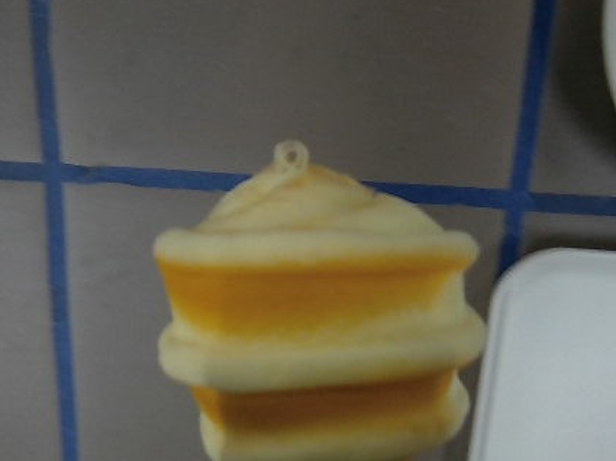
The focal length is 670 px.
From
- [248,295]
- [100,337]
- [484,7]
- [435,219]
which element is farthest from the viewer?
[100,337]

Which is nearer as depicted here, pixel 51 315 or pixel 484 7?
pixel 484 7

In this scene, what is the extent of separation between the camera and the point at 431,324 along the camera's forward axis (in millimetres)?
114

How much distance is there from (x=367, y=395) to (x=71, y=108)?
0.887 feet

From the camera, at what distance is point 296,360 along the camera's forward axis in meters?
0.109

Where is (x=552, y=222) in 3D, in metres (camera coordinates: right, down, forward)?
(0.125, -0.004, 0.348)

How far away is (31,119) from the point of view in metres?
0.335

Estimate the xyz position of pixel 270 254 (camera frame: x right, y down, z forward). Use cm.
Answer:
(-0.6, 0.4, 10.7)

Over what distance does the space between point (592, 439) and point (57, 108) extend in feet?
1.119

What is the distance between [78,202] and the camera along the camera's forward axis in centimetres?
34.7

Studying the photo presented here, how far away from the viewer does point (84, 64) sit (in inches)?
12.88

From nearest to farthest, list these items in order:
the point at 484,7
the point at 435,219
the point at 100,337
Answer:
the point at 484,7, the point at 435,219, the point at 100,337

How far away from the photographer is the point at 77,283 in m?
0.361

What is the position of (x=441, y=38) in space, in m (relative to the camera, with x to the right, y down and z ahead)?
(0.063, -0.091, 0.323)

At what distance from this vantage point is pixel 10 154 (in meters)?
0.340

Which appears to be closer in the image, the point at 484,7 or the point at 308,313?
the point at 308,313

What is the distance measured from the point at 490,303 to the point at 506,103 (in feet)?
0.344

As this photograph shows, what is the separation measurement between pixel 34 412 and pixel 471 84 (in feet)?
0.994

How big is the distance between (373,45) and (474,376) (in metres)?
0.186

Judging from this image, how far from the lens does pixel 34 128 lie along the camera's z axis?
0.336 metres

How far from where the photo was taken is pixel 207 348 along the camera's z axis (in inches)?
4.36

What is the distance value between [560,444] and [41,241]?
1.014 ft

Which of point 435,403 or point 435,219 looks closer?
point 435,403
